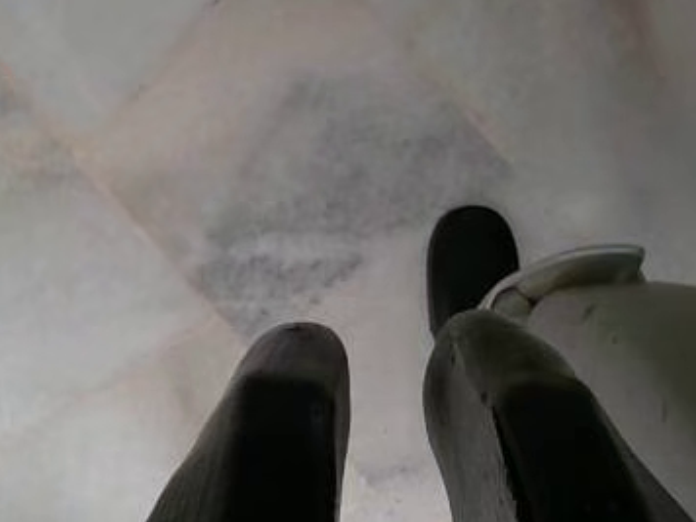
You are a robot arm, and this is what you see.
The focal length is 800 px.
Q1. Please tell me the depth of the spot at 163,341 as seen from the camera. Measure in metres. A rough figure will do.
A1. It's roughly 0.66 metres from the lens.

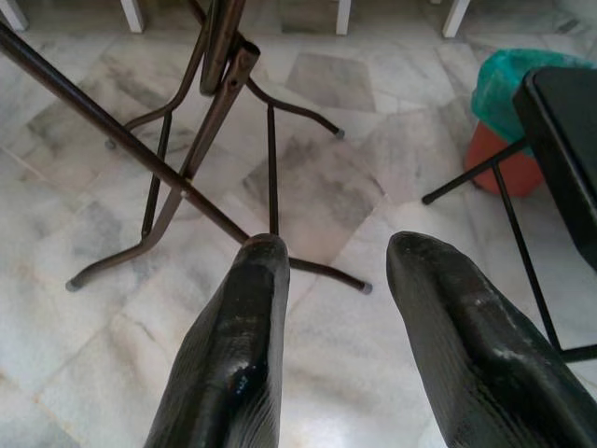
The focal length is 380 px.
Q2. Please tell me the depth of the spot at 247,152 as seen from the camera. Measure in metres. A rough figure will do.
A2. It's roughly 1.01 metres from the lens.

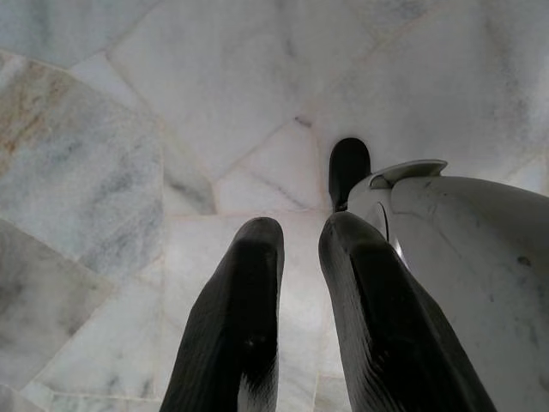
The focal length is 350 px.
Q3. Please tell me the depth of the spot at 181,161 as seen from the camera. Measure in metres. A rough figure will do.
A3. It's roughly 0.66 metres from the lens.

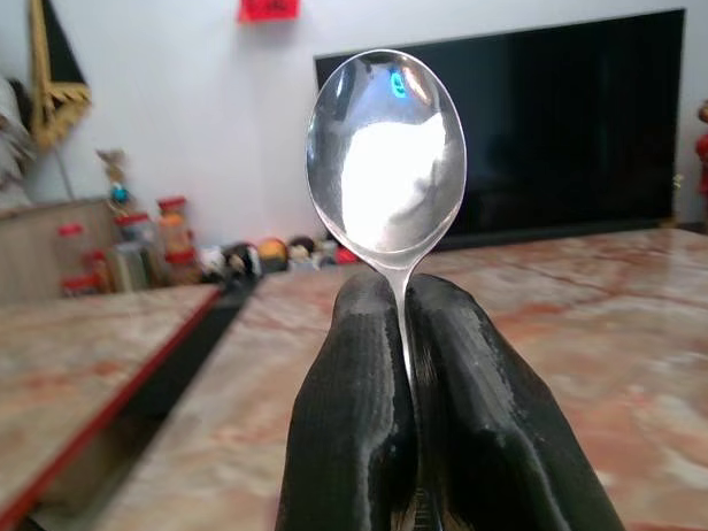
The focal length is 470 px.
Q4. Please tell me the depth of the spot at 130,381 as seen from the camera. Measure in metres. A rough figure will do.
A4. It's roughly 0.60 metres from the lens.

